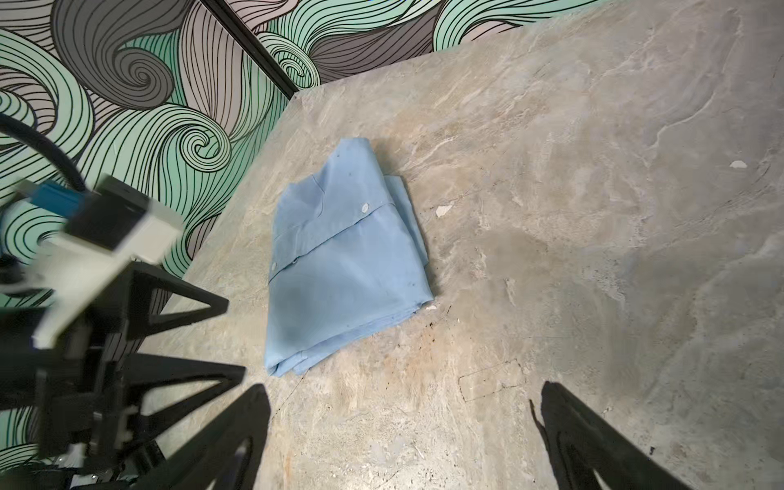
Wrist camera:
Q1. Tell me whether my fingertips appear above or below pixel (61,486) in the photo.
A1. Above

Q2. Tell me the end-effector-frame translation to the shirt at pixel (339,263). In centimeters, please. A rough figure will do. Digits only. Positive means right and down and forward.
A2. [-7, 9, 23]

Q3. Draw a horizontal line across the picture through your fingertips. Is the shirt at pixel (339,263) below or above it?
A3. Above

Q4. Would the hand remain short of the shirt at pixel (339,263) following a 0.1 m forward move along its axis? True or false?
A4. True

